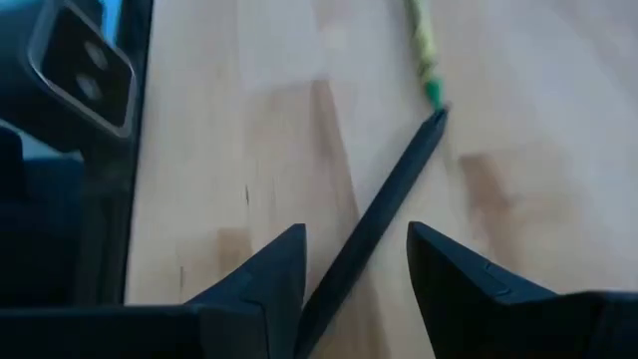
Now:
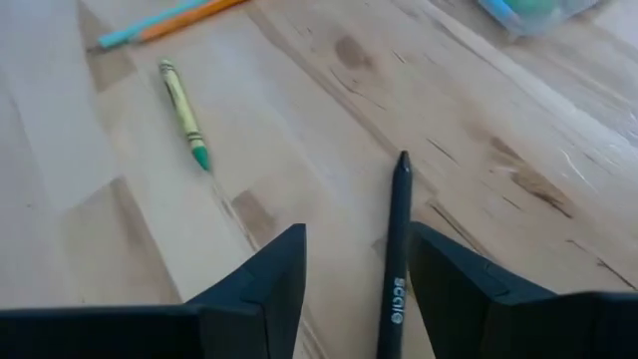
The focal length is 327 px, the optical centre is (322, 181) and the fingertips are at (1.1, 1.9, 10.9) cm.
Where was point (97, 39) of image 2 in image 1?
out of view
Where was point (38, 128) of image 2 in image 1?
out of view
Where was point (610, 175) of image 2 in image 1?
out of view
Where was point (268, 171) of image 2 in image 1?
[518, 142]
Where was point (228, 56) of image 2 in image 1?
out of view
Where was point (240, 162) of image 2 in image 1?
[481, 118]
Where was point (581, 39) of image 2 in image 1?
out of view
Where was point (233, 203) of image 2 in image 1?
[461, 161]
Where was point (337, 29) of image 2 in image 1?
out of view
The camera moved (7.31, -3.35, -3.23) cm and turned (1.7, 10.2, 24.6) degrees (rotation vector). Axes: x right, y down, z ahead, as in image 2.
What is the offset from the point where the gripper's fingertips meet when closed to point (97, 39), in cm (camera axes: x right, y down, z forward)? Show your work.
Match in image 1: out of view, so can't triangulate
Depth ≈ 24.1 cm
Right of the camera ≈ -16.9 cm
Down from the camera ≈ -10.6 cm
From the fingertips = (right, down, depth) - fingertips = (-16.9, -10.6, 24.1) - (1.1, 1.9, 10.9) = (-18.0, -12.5, 13.2) cm
Between the fingers? no
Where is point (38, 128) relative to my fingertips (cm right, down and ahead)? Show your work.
Match in image 1: out of view, so can't triangulate
Depth ≈ 21.4 cm
Right of the camera ≈ -18.9 cm
Down from the camera ≈ -3.5 cm
From the fingertips = (right, down, depth) - fingertips = (-18.9, -3.5, 21.4) - (1.1, 1.9, 10.9) = (-20.0, -5.4, 10.5) cm
Between the fingers? no
